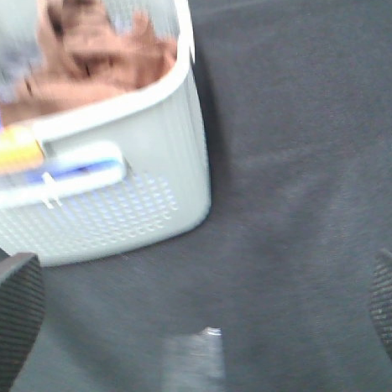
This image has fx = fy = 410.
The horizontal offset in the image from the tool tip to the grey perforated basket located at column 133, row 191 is 2.4 in to the left.
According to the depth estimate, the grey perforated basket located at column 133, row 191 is 14.5 in from the camera.
